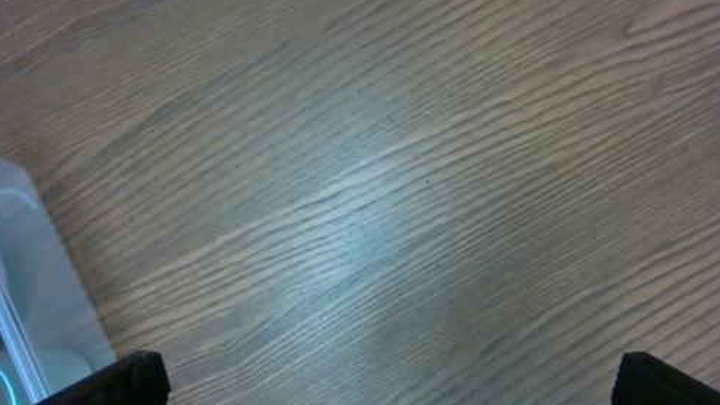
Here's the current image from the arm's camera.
> How far from the camera would you say the container at pixel (9, 238) is in cm? Roughly is fine. Leave out the unit.
32
> How far from the camera would you say the point at (421, 372) is in cm? Roughly is fine. Leave out the unit.
35
> How far from the camera would you say the point at (328, 382) is in cm? Roughly is fine. Leave out the unit.
35
